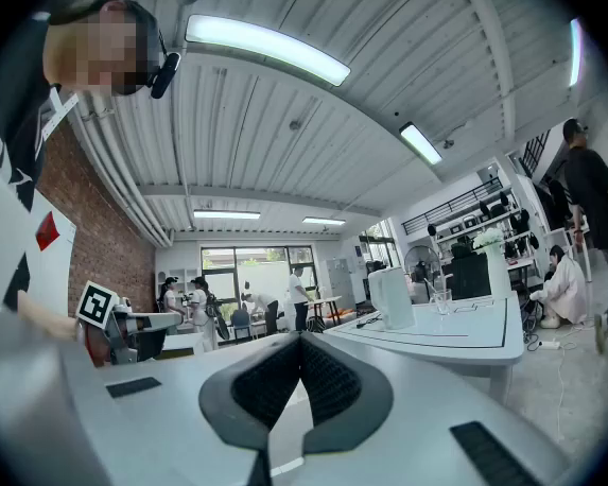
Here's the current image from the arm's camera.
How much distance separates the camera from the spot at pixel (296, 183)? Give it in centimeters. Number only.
288.9
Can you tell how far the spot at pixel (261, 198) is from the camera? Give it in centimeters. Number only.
286.8
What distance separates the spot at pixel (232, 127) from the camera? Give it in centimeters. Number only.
161.8
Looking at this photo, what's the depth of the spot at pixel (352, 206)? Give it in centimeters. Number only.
407.6
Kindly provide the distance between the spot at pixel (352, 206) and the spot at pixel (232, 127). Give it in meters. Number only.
3.267
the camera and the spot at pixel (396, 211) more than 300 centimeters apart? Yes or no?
yes
